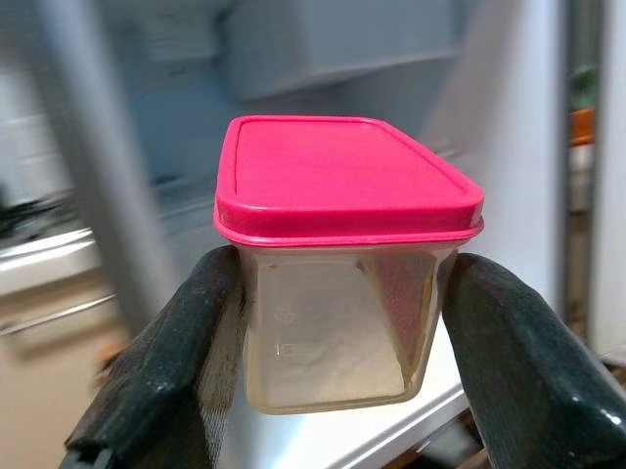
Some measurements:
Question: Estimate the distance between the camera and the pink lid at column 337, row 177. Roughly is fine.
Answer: 97 mm

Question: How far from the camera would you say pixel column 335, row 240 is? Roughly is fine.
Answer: 81 mm

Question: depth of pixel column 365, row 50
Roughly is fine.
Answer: 363 mm

